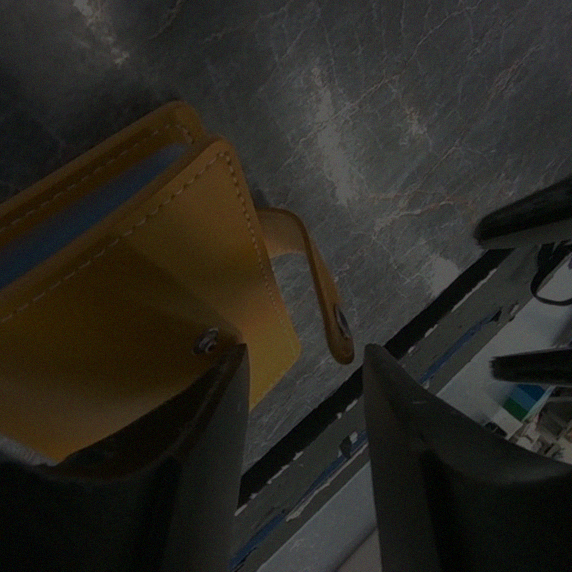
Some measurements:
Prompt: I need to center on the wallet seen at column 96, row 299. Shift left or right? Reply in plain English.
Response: Left, as far as I can tell.

